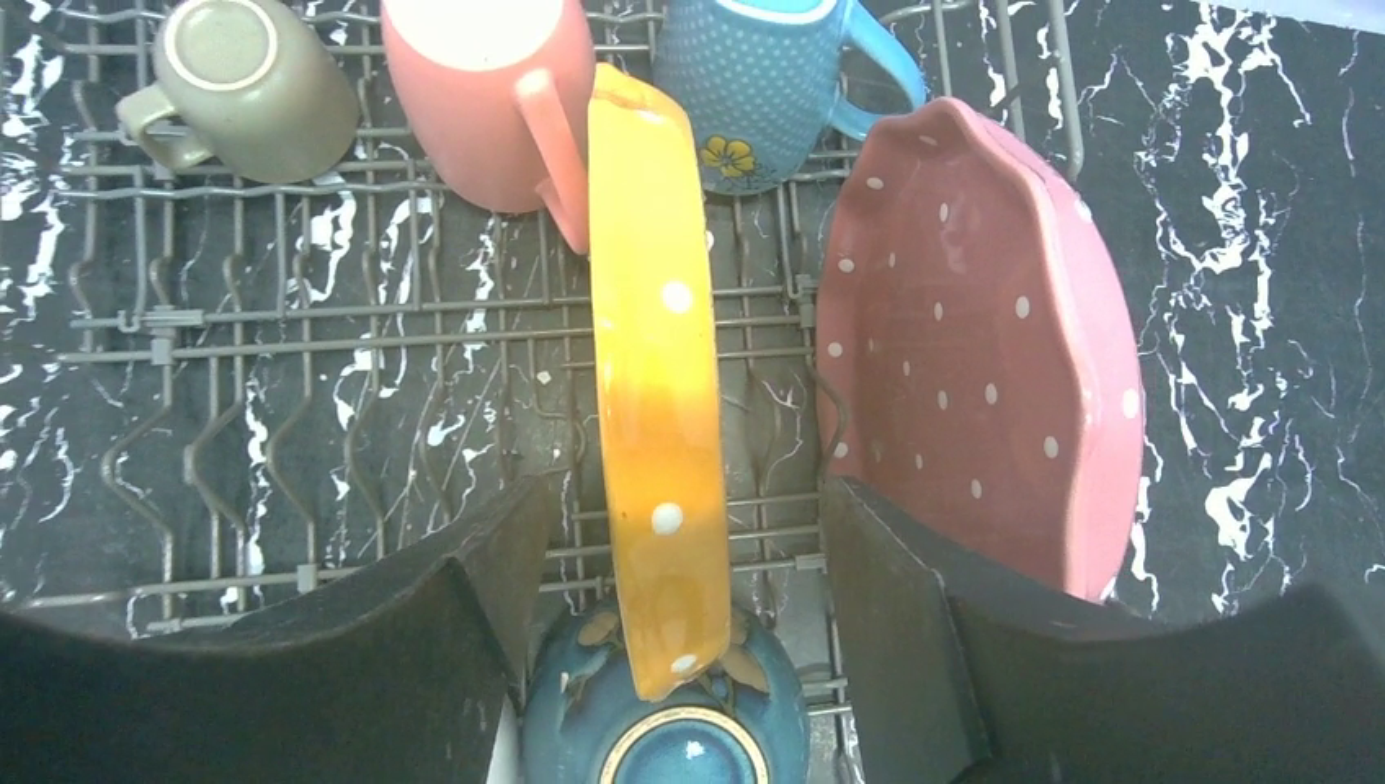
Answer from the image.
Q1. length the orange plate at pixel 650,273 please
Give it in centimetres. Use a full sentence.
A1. The estimate for the length of the orange plate at pixel 650,273 is 14.7 cm.

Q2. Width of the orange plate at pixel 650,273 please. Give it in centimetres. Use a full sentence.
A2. The width of the orange plate at pixel 650,273 is 2.5 cm.

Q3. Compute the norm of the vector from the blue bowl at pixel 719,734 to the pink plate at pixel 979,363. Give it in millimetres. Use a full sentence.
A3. The 3D distance between the blue bowl at pixel 719,734 and the pink plate at pixel 979,363 comes to 154 mm.

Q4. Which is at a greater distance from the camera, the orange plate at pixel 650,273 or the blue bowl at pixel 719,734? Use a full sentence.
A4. Of the orange plate at pixel 650,273 and the blue bowl at pixel 719,734, the one farther from the camera is the blue bowl.

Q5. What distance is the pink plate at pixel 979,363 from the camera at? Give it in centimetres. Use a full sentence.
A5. The pink plate at pixel 979,363 is at a depth of 21.2 cm.

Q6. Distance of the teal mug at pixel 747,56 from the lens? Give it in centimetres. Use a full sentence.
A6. The estimated depth of the teal mug at pixel 747,56 from the camera is 25.5 cm.

